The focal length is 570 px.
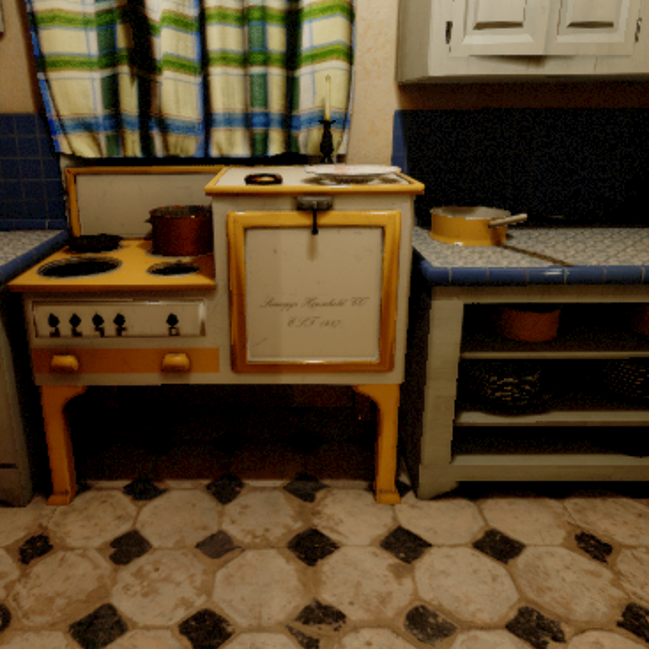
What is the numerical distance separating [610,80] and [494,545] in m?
1.59

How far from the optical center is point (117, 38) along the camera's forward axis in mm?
1898

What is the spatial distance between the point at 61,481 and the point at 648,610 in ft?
5.73

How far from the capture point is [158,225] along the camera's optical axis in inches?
75.0

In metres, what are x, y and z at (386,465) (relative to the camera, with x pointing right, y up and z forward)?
(0.19, -0.45, 1.95)

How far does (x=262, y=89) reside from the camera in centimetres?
197

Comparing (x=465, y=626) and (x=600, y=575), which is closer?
(x=465, y=626)

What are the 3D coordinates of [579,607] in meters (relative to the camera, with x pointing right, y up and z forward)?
(0.66, -0.73, 1.63)

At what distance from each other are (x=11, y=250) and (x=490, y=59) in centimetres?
165

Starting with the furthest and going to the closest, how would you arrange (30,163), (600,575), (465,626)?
(30,163) > (600,575) > (465,626)

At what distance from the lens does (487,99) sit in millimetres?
2134

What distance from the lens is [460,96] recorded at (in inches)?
83.5

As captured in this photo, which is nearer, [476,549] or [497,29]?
[497,29]

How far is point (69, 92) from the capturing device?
1917 millimetres

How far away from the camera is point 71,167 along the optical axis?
2.06 m

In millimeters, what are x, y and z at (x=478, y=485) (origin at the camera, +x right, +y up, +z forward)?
(522, -543, 2091)

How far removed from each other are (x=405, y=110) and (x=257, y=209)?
873mm

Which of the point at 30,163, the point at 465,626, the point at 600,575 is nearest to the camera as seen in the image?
the point at 465,626

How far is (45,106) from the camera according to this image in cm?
194

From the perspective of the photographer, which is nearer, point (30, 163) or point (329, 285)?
point (329, 285)

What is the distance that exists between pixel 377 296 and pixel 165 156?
3.25ft

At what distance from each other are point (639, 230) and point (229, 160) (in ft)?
5.20

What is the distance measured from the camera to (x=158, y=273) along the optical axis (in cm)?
177
